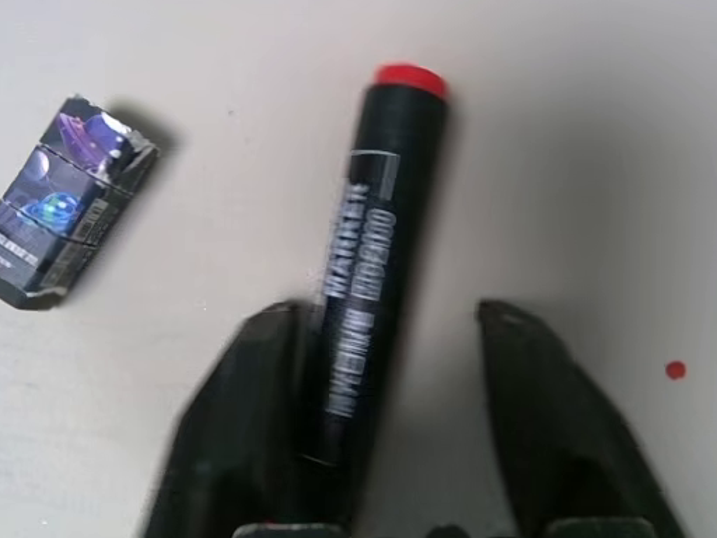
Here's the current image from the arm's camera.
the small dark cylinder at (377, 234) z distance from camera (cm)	11.4
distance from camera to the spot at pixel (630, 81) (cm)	12.7
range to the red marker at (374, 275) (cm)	11.4
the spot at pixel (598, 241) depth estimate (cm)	12.6
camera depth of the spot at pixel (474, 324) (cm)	12.6
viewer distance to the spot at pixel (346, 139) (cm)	12.6
